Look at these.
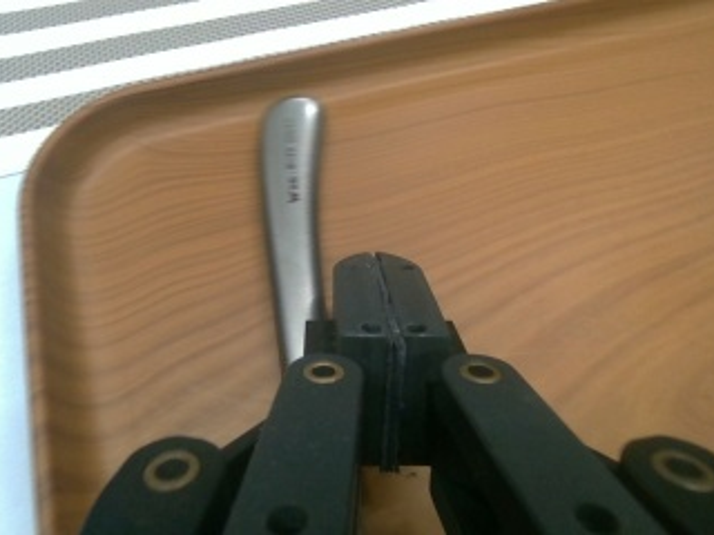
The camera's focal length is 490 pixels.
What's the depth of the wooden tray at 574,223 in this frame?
Its depth is about 13.4 centimetres.

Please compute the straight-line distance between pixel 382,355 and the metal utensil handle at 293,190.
roughly 6.2 centimetres

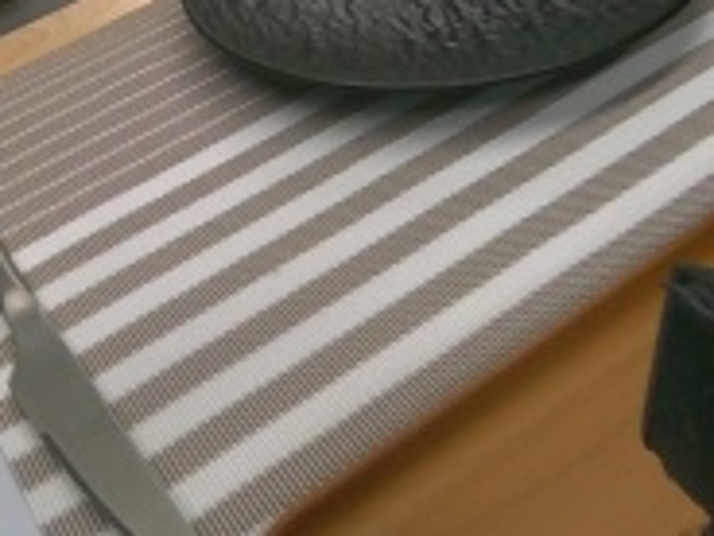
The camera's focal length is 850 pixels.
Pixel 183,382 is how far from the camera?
Looks like 23.3 centimetres.

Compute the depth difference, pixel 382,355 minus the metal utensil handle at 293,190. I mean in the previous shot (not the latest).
Close to -4.9 centimetres.

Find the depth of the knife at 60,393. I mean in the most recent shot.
The camera is 23.1 centimetres from the knife at 60,393.

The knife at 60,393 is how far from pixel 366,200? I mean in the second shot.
I'd say 11.5 centimetres.

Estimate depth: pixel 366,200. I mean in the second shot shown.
About 27.9 centimetres.

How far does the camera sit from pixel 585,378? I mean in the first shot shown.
11.4 centimetres, roughly.

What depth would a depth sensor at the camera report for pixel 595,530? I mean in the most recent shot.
About 19.7 centimetres.

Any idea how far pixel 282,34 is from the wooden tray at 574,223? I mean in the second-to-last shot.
Roughly 11.1 centimetres.

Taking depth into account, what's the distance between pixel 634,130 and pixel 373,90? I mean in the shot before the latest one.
Just about 8.0 centimetres.

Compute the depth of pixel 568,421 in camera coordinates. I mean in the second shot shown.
Roughly 21.6 centimetres.

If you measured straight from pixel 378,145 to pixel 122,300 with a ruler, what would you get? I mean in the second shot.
That's roughly 10.4 centimetres.

